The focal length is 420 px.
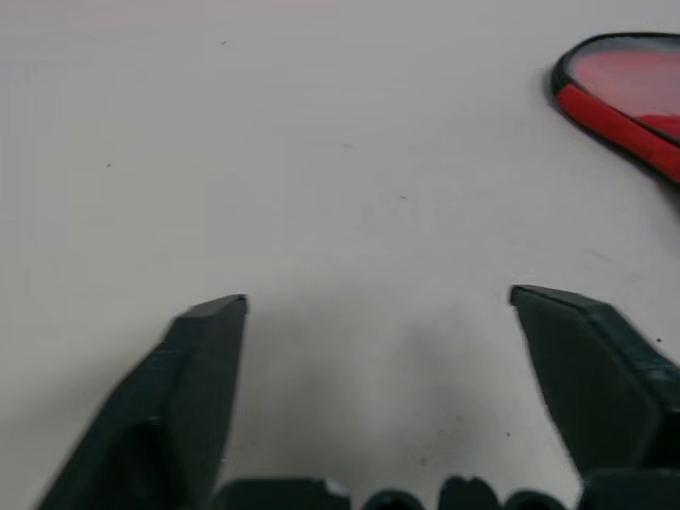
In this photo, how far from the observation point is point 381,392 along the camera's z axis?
5.21 inches

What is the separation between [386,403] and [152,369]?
8.4cm

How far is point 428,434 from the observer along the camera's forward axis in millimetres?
124

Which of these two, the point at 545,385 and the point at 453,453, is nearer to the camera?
the point at 545,385

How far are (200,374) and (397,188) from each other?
151 mm

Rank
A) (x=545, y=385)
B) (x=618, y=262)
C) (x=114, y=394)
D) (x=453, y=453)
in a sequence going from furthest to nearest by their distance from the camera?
1. (x=618, y=262)
2. (x=453, y=453)
3. (x=545, y=385)
4. (x=114, y=394)

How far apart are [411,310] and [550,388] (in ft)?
0.229

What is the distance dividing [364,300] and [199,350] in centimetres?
9.1

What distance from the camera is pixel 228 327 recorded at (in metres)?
0.087

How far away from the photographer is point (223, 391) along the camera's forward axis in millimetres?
80

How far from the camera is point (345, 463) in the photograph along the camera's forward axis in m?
0.118

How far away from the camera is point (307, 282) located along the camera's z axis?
6.24 inches

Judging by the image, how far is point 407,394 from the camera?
0.132 m

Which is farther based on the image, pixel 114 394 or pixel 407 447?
pixel 407 447

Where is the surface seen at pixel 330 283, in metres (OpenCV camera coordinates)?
(-0.003, 0.009, 0.159)

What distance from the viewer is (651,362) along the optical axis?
0.064 metres

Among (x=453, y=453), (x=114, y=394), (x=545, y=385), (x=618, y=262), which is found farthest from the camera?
(x=618, y=262)

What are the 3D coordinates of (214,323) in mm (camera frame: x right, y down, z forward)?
(-23, 12, 78)

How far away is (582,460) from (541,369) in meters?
0.020

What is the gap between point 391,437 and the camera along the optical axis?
0.124m

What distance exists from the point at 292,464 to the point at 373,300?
0.207 ft

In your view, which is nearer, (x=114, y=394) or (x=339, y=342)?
(x=114, y=394)

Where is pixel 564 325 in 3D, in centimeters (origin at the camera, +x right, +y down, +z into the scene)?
(4.4, 1.3, 8.0)
